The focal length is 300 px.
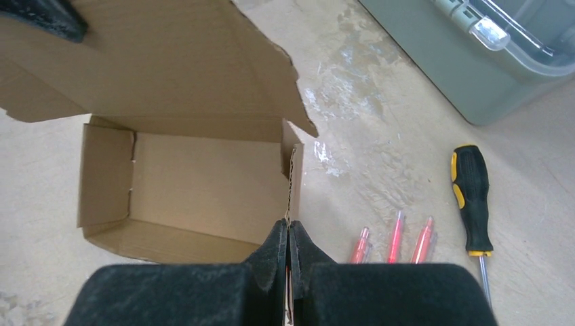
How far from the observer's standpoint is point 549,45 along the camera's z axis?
19.8 cm

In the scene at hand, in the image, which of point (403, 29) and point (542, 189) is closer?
point (542, 189)

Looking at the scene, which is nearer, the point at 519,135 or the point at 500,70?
the point at 500,70

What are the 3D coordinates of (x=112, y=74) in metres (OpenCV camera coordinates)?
(-0.114, -0.059, 0.184)

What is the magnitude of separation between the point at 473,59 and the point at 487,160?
0.346ft

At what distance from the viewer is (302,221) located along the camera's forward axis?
28.6cm

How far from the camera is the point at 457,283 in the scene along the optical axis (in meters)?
0.033

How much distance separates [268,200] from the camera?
24.3 cm

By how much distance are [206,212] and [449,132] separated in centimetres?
25.8

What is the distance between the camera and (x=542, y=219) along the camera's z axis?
0.269m

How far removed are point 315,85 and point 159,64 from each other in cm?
20.5

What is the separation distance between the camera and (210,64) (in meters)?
0.161

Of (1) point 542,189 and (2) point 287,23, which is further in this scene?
(2) point 287,23

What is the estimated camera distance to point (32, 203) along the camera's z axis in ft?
1.037

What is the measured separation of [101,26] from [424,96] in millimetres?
303

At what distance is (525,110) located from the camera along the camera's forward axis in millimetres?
311

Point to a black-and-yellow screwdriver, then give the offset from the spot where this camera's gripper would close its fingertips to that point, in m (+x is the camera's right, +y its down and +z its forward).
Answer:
(471, 197), offset (0.160, 0.001, 0.111)

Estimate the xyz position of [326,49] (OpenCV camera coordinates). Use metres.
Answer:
(0.041, -0.144, 0.361)
